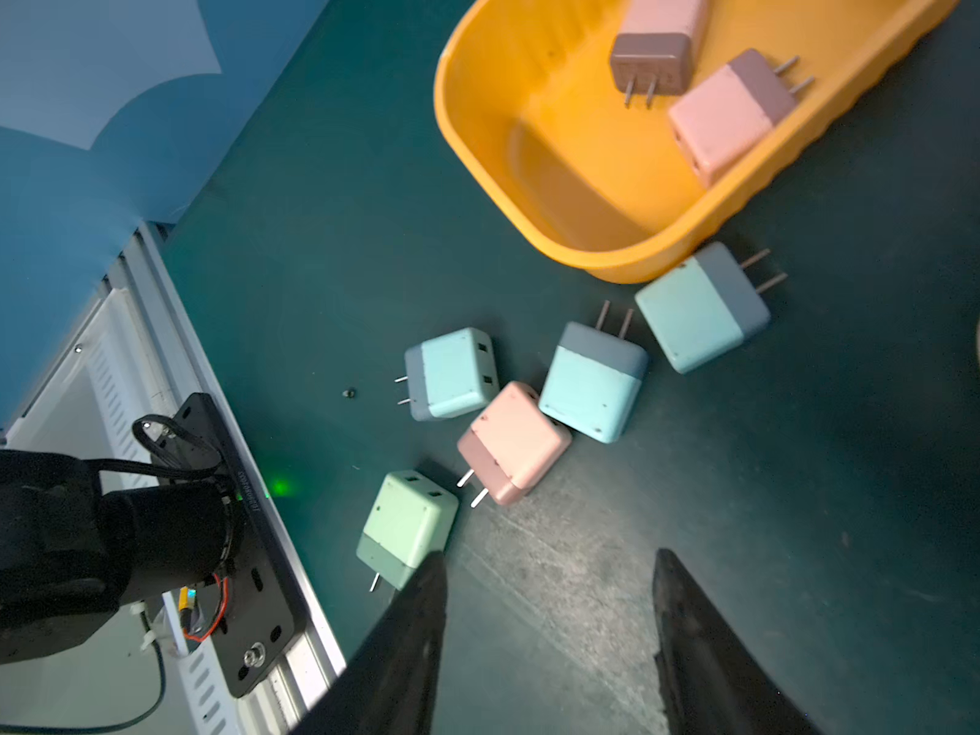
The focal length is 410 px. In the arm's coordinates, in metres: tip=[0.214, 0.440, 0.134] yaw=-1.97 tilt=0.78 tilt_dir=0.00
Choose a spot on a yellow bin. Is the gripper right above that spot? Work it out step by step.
Yellow bin: at (579, 164)
Going straight down, the gripper lands at: (638, 520)
Error right in the image ≈ -0.023 m
Error up in the image ≈ 0.185 m
Image right, in the arm's axes = (cos(yaw), sin(yaw)) = (cos(-1.97), sin(-1.97)) = (-0.389, -0.921)
Image up, in the arm's axes = (-sin(yaw), cos(yaw)) = (0.921, -0.389)
Move = error right × image right + error up × image up = -0.023 × (-0.389, -0.921) + 0.185 × (0.921, -0.389) = (0.179, -0.051) m
New position = tip + move = (0.214, 0.440) + (0.179, -0.051) = (0.393, 0.389) m
Distance to move = √(0.179² + (-0.051)²) = 0.186 m
Lined up (within 0.02 m)? 0.186 ≥ 0.02, so no
